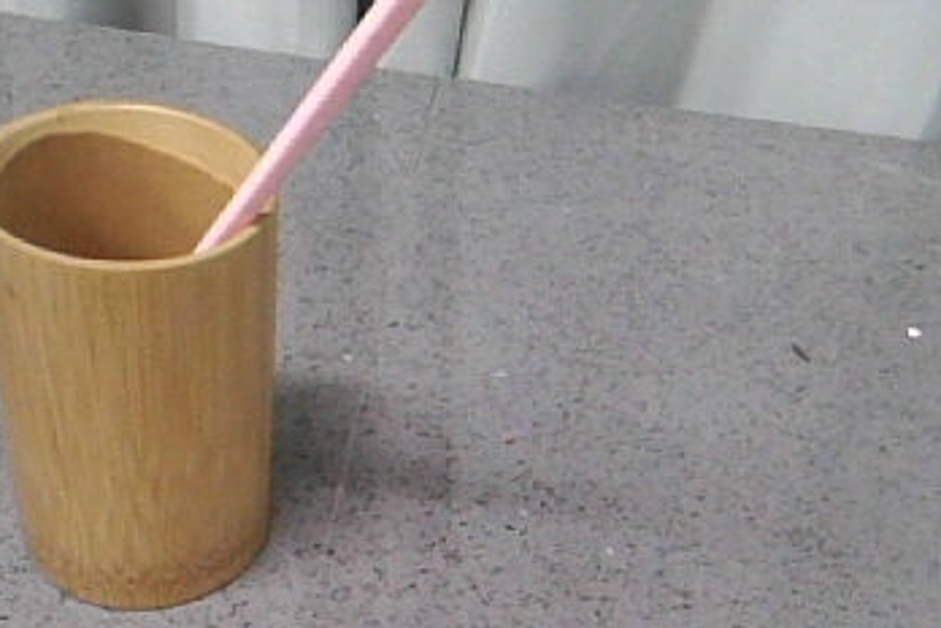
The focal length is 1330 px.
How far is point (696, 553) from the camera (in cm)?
44.5
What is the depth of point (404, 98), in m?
0.66
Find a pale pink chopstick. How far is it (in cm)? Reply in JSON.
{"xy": [320, 90], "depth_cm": 30.4}
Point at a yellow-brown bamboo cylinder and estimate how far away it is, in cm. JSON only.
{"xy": [125, 361], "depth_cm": 33.6}
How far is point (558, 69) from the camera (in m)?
0.68
